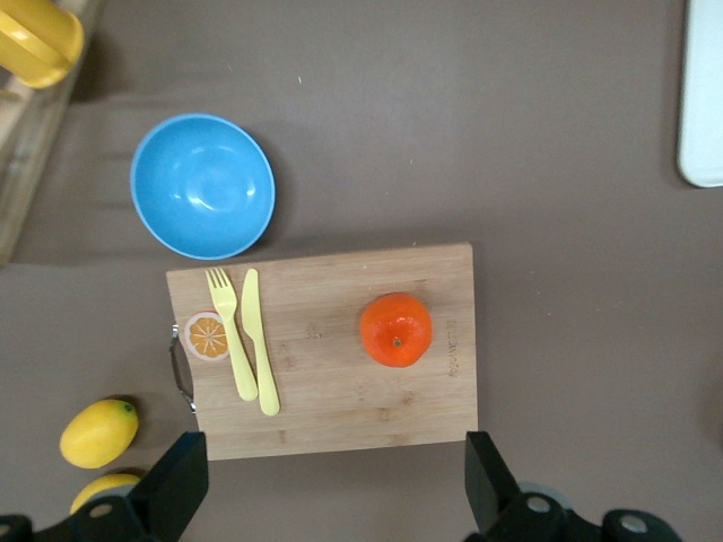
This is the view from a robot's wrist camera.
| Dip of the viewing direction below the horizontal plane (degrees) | 77 |
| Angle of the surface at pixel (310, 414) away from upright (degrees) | 89 |
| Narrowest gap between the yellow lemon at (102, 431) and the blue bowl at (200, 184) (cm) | 20 |
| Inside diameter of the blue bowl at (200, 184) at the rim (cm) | 12 |
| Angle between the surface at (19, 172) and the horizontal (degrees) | 7 |
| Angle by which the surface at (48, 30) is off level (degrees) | 66 |
